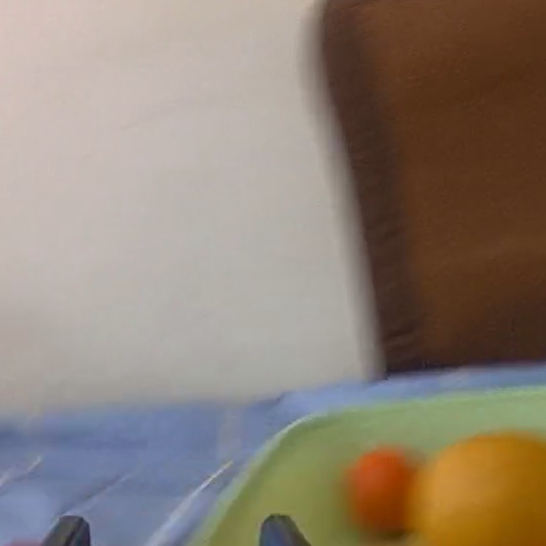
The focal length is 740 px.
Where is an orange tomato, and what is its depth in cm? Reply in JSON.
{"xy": [379, 481], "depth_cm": 29.3}
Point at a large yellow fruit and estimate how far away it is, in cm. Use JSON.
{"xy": [500, 503], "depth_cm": 20.9}
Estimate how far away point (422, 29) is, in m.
0.380
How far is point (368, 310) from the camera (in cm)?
45.7
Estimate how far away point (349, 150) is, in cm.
42.4
